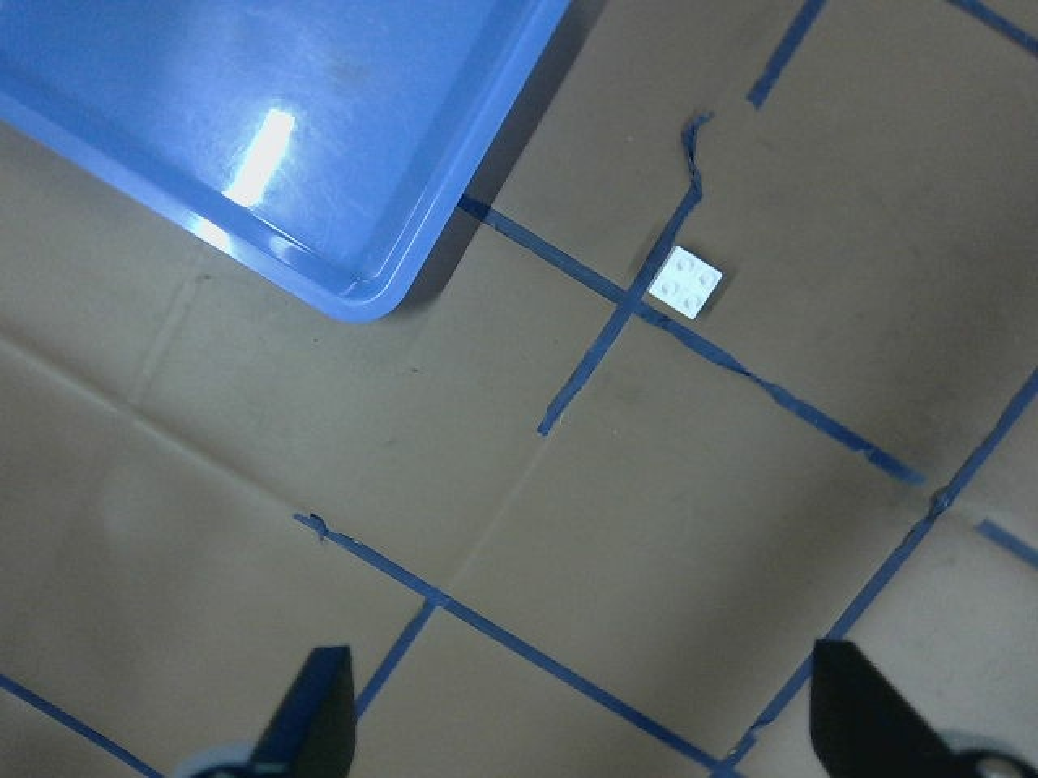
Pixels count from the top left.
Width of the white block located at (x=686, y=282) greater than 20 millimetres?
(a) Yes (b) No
(a) Yes
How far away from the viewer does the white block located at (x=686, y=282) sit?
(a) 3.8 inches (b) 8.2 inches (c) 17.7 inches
(c) 17.7 inches
